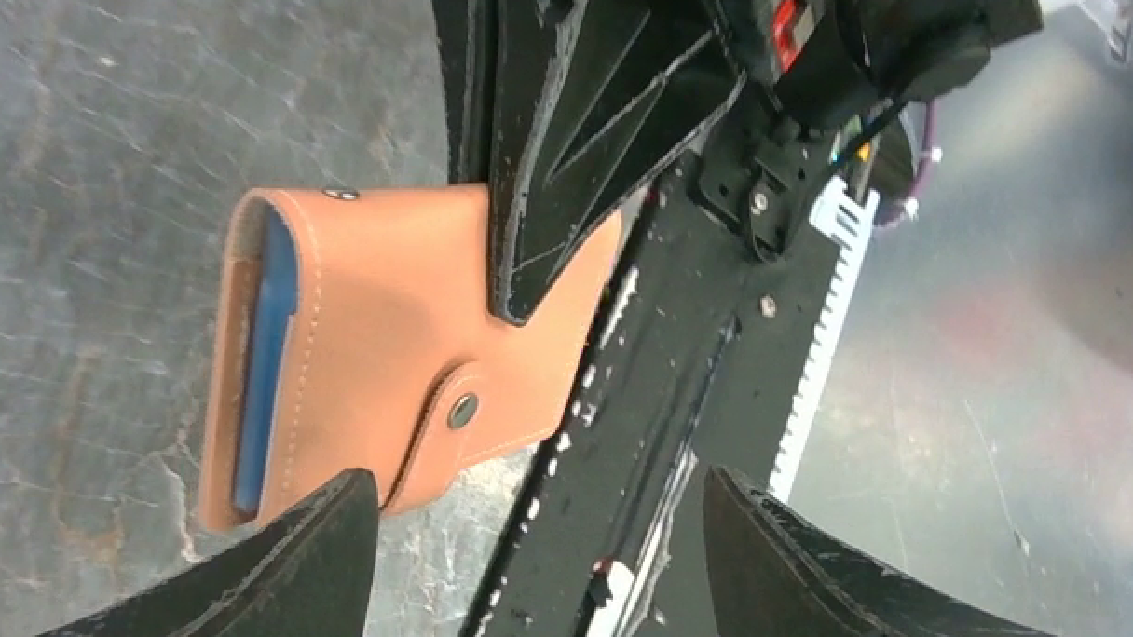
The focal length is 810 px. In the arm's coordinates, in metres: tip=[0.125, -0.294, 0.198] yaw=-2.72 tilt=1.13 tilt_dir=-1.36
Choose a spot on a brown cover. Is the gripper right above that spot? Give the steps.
Brown cover: at (399, 345)
Where the gripper would land: (439, 499)
Gap right in the picture ≈ -0.021 m
Gap up in the picture ≈ 0.030 m
Picture right, in the arm's axes = (cos(yaw), sin(yaw)) = (cos(-2.72), sin(-2.72)) = (-0.912, -0.409)
Picture up, in the arm's axes = (-sin(yaw), cos(yaw)) = (0.409, -0.912)
Move = gap right * picture right + gap up * picture up = -0.021 * (-0.912, -0.409) + 0.030 * (0.409, -0.912) = (0.031, -0.019) m
New position = tip + move = (0.125, -0.294) + (0.031, -0.019) = (0.156, -0.313) m
Distance to move = sqrt(0.031^2 + (-0.019)^2) = 0.036 m
Lined up (within 0.02 m)? 0.036 >= 0.02, so no
